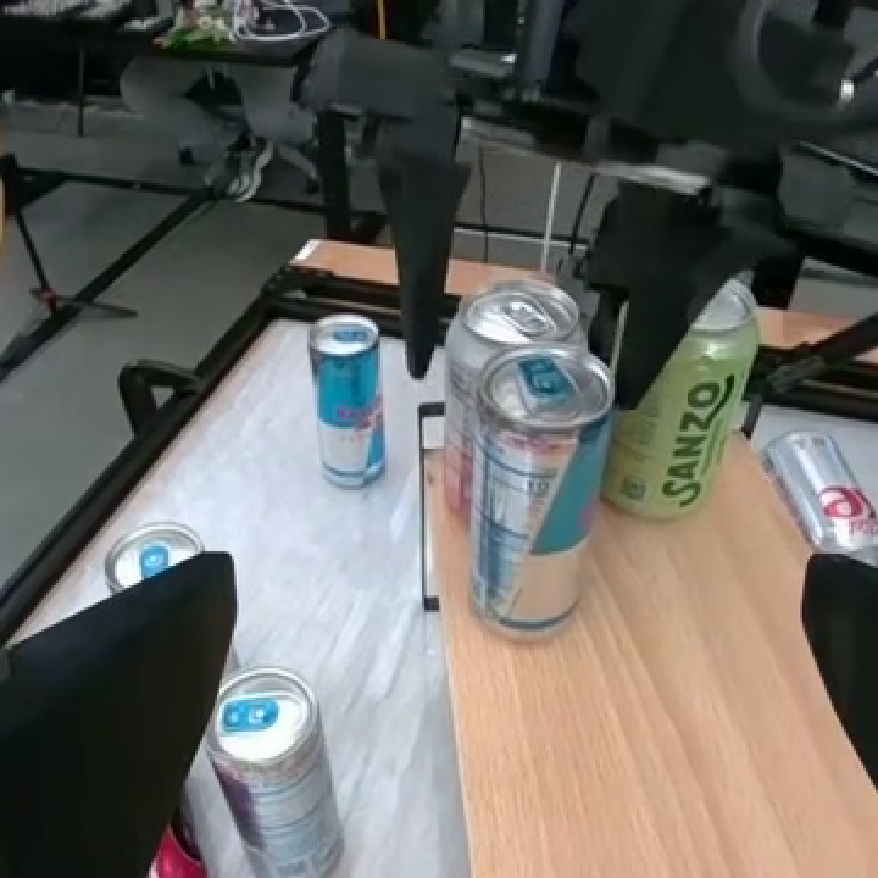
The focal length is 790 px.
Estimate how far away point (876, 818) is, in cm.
30.9
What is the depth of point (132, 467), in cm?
65.3
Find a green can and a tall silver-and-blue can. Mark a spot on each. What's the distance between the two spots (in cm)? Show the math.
Green can: pixel (669, 435), depth ≈ 38.1 cm
Tall silver-and-blue can: pixel (345, 337), depth ≈ 58.1 cm
Offset across the image ≈ 19.6 cm
Depth offset = 58.1 - 38.1 = 20.0 cm
Total distance = √(offset across the image² + depth offset²) = √(19.6² + 20.0²) = 28.0 cm
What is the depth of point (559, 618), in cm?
36.1
